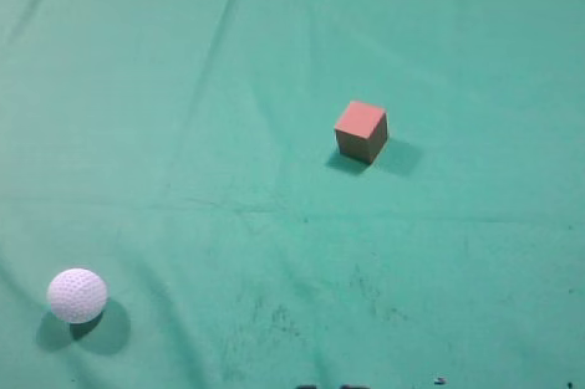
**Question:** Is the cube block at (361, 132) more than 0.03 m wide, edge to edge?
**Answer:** yep

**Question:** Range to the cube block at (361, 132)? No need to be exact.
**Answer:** Somewhere near 0.46 m.

